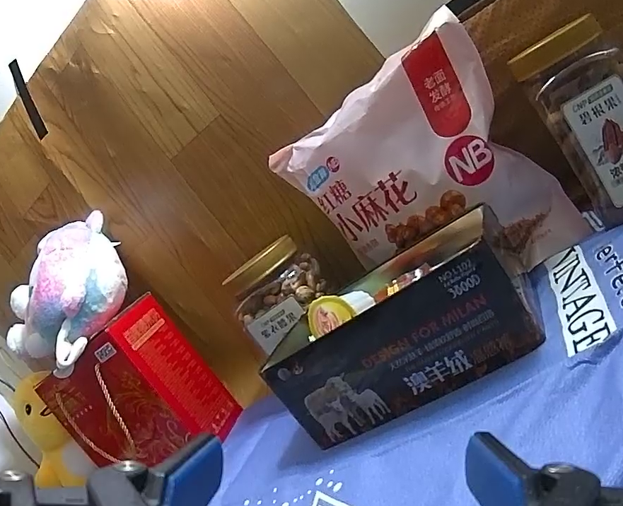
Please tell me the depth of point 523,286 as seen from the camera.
353 millimetres.
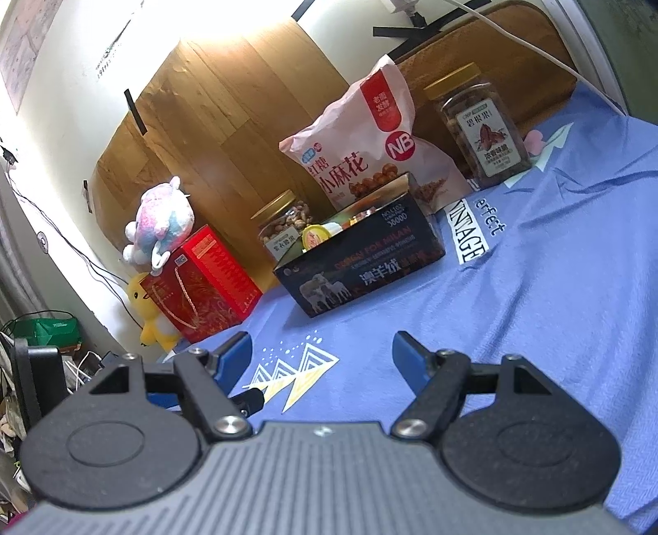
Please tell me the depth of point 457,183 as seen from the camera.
408 millimetres.
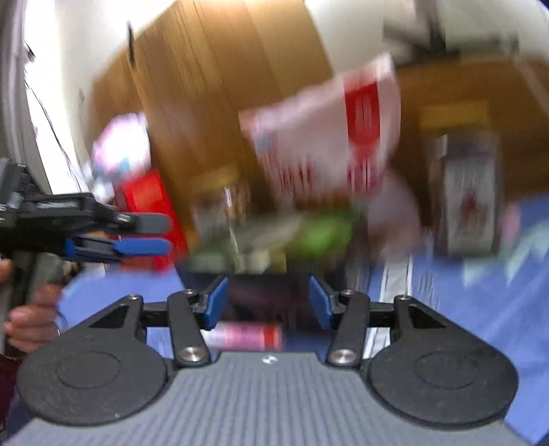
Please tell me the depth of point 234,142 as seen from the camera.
430 millimetres.
